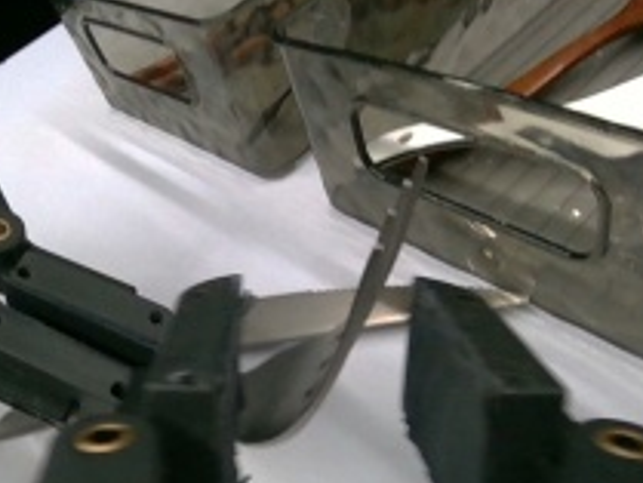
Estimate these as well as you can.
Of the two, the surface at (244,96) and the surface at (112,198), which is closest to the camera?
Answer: surface at (244,96)
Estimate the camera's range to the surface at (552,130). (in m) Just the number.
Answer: 0.160
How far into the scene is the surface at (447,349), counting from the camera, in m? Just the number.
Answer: 0.084
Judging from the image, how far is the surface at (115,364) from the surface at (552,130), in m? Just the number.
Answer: 0.110
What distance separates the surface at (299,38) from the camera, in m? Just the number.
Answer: 0.232
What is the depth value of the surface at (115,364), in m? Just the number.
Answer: 0.128
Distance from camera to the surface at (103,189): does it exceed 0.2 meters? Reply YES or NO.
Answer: YES
